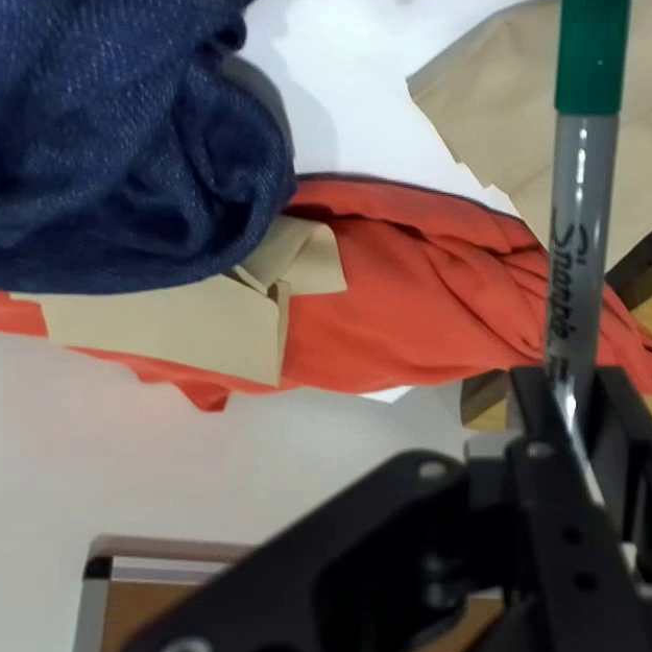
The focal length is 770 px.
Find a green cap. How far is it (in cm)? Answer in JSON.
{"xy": [584, 35], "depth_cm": 13.9}
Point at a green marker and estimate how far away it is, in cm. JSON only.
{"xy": [589, 103], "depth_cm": 14.2}
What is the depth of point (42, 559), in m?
0.619
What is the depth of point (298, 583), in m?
0.095
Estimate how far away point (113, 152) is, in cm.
37.3
